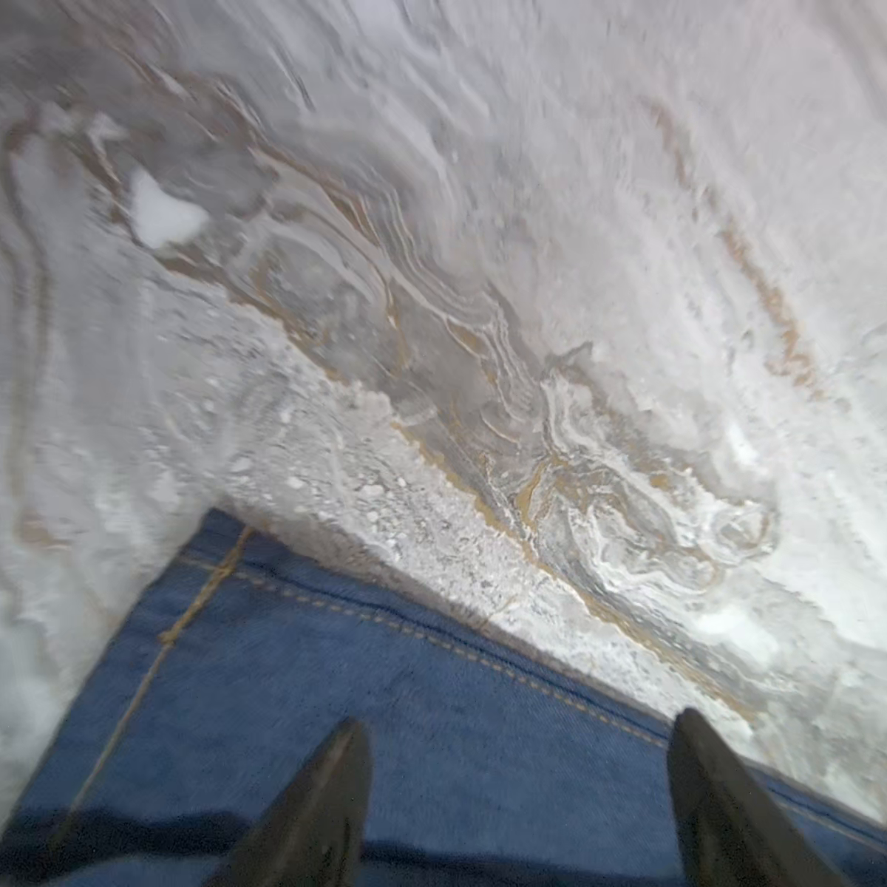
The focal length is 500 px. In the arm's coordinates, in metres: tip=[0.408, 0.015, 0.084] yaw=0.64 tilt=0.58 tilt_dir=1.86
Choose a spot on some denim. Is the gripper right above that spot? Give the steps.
Denim: at (520, 789)
Where the gripper would land: (466, 645)
Gap right in the picture ≈ 0.018 m
Gap up in the picture ≈ -0.045 m
Picture right, in the arm's axes = (cos(yaw), sin(yaw)) = (cos(0.64), sin(0.64)) = (0.802, 0.597)
Picture up, in the arm's axes = (-sin(yaw), cos(yaw)) = (-0.597, 0.802)
Move = gap right × picture right + gap up × picture up = 0.018 × (0.802, 0.597) + (-0.045) × (-0.597, 0.802) = (0.041, -0.025) m
Goal = tip + move = (0.408, 0.015) + (0.041, -0.025) = (0.449, -0.010) m
Length of the move = √(0.041² + (-0.025)²) = 0.048 m
Lined up (within 0.02 m)? 0.048 ≥ 0.02, so no
